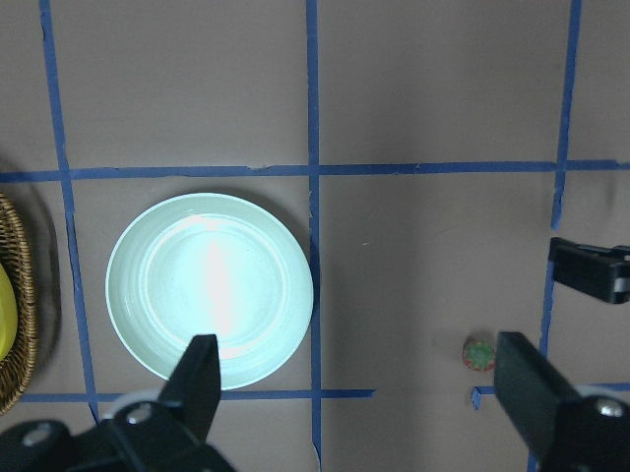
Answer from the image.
How far does the camera sit from the surface at 600,230?
1: 98 centimetres
2: 67 centimetres
3: 31 centimetres
4: 46 centimetres
=> 4
More than 30 centimetres between the camera and the surface at 136,185?
1: No
2: Yes
=> 2
Depth estimate for the surface at 12,163, please.
1: 44 centimetres
2: 25 centimetres
3: 130 centimetres
4: 75 centimetres
=> 1
What's farther from the viewpoint: the surface at 523,446 or the surface at 52,93?
1: the surface at 52,93
2: the surface at 523,446
=> 2
How far away from the viewer does the surface at 582,147 sit?
1: 29 centimetres
2: 100 centimetres
3: 44 centimetres
4: 66 centimetres
=> 3
I need to know: is the surface at 438,151 over 30 centimetres from the camera?
1: No
2: Yes
=> 2
